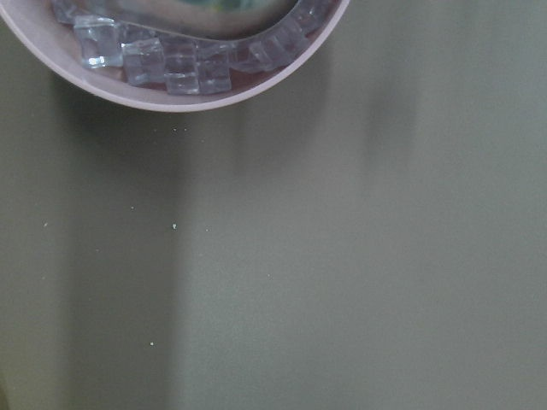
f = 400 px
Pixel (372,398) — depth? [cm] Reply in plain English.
Roughly 33.4 cm from the viewpoint.
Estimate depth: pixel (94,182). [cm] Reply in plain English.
Pixel (94,182) sits about 30.4 cm away.
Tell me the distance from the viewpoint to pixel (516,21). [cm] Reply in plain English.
30.1 cm from the camera.
